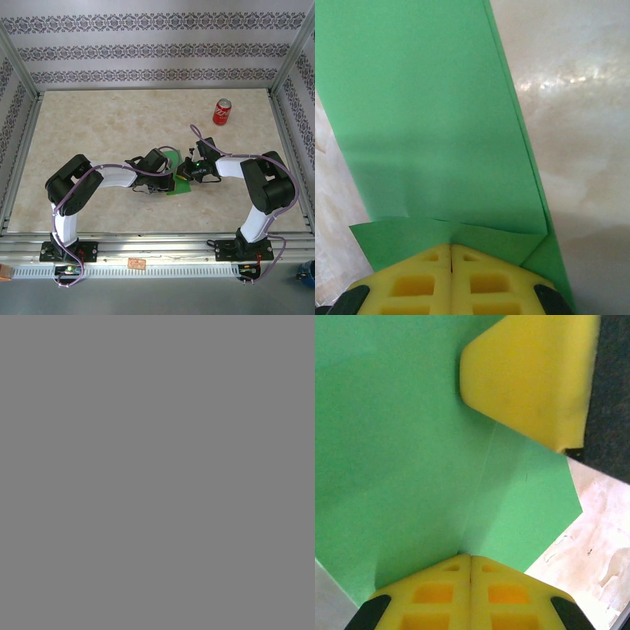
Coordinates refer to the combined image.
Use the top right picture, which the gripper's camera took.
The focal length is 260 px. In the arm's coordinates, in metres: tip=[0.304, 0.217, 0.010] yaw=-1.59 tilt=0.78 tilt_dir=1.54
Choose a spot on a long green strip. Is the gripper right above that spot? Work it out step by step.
Long green strip: pixel (423, 118)
Where the gripper would land: (453, 255)
Gap right in the image ≈ -0.012 m
Gap up in the image ≈ 0.050 m
Image right, in the arm's axes = (cos(yaw), sin(yaw)) = (cos(-1.59), sin(-1.59)) = (-0.019, -1.000)
Image up, in the arm's axes = (-sin(yaw), cos(yaw)) = (1.000, -0.019)
Move = gap right × image right + gap up × image up = -0.012 × (-0.019, -1.000) + 0.050 × (1.000, -0.019) = (0.050, 0.011) m
Target = tip + move = (0.304, 0.217) + (0.050, 0.011) = (0.354, 0.228) m
Distance to move = √(0.050² + 0.011²) = 0.051 m
Lined up (within 0.02 m)? 0.051 ≥ 0.02, so no
